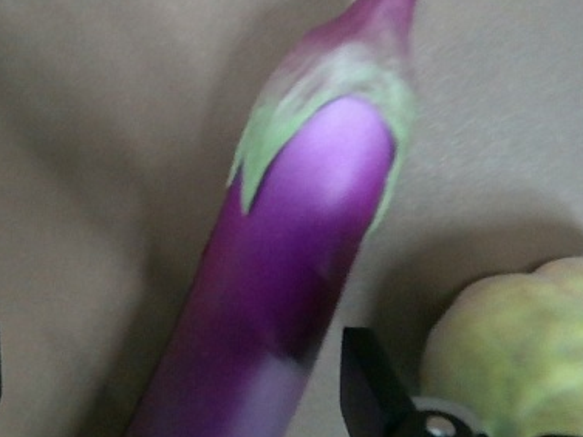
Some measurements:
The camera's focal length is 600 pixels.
Q: If a horizontal line sweeps up the photo from its bottom edge, which would it touch first, the eggplant located at (305,238) or the peach located at (568,354)?
A: the peach
Q: From the camera's view, the space between the peach located at (568,354) and the eggplant located at (305,238) lies on which side of the eggplant located at (305,238), left or right?
A: right
Q: If the eggplant located at (305,238) and the peach located at (568,354) got mixed up and traded places, where would the peach located at (568,354) sit relative to the eggplant located at (305,238) afterward, right or left?
A: left
Q: Scanning the photo from top to bottom, which of the peach located at (568,354) or the eggplant located at (305,238) would you reach last?
A: the peach
